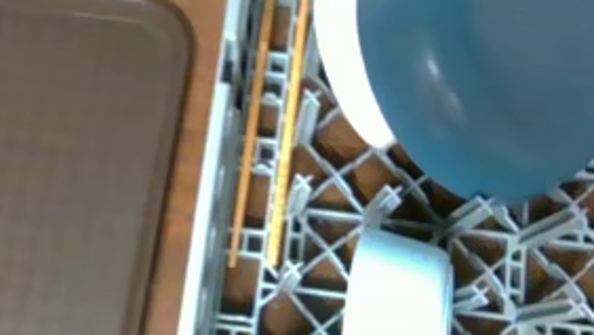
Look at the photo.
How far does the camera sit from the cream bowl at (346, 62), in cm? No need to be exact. 41 cm
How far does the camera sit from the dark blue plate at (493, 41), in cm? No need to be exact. 39 cm
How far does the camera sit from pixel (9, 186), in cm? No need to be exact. 48 cm
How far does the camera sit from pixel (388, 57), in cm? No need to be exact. 39 cm
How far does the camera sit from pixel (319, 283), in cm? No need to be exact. 48 cm
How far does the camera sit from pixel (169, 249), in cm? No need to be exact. 48 cm
